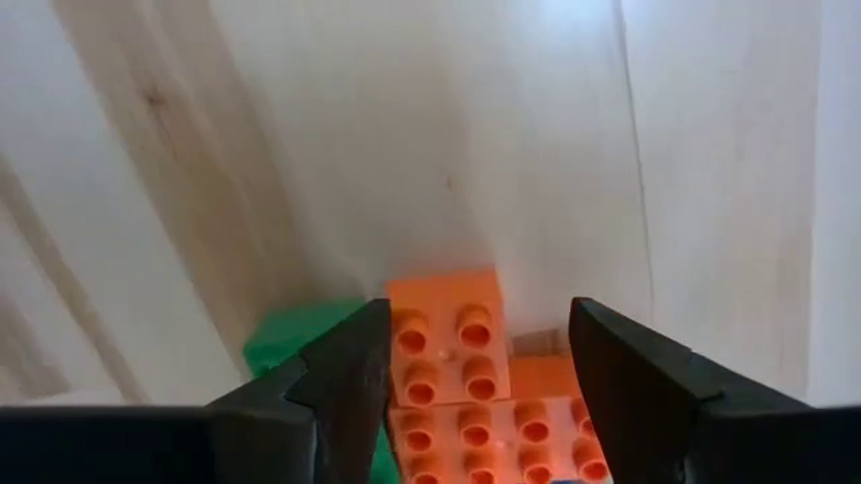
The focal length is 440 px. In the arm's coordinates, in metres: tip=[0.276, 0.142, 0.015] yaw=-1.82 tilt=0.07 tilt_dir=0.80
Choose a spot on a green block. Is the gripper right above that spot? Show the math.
Green block: pixel (285, 332)
Where the gripper would land: (476, 317)
Gap right in the picture ≈ -0.053 m
Gap up in the picture ≈ -0.008 m
Picture right, in the arm's axes = (cos(yaw), sin(yaw)) = (cos(-1.82), sin(-1.82)) = (-0.247, -0.969)
Picture up, in the arm's axes = (-sin(yaw), cos(yaw)) = (0.969, -0.247)
Move = gap right × picture right + gap up × picture up = -0.053 × (-0.247, -0.969) + (-0.008) × (0.969, -0.247) = (0.005, 0.053) m
Target = tip + move = (0.276, 0.142) + (0.005, 0.053) = (0.281, 0.195) m
Length of the move = √(0.005² + 0.053²) = 0.053 m
Lined up (within 0.02 m)? 0.053 ≥ 0.02, so no
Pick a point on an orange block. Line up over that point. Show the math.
Orange block: pixel (447, 338)
Where the gripper would land: (476, 317)
Gap right in the picture ≈ -0.007 m
Gap up in the picture ≈ -0.006 m
Picture right, in the arm's axes = (cos(yaw), sin(yaw)) = (cos(-1.82), sin(-1.82)) = (-0.247, -0.969)
Picture up, in the arm's axes = (-sin(yaw), cos(yaw)) = (0.969, -0.247)
Move = gap right × picture right + gap up × picture up = -0.007 × (-0.247, -0.969) + (-0.006) × (0.969, -0.247) = (-0.004, 0.008) m
Target = tip + move = (0.276, 0.142) + (-0.004, 0.008) = (0.272, 0.150) m
Length of the move = √((-0.004)² + 0.008²) = 0.009 m
Lined up already (within 0.02 m)? 0.009 < 0.02, so yes
